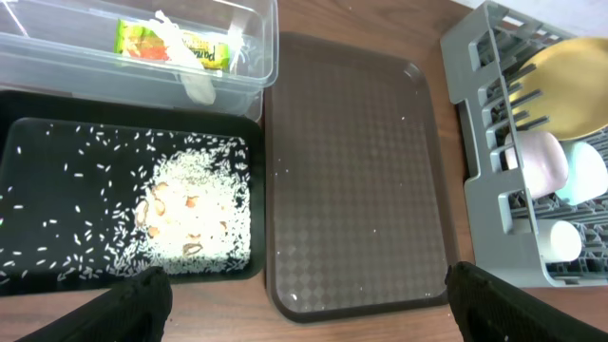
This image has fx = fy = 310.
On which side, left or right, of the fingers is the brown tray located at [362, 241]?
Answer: right
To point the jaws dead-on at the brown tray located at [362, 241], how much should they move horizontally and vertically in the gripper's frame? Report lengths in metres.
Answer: right: 0.077 m, down: 0.202 m
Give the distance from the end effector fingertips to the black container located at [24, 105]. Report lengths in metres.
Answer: 0.367 m
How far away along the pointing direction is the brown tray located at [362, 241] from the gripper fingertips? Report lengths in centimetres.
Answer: 26.8 cm
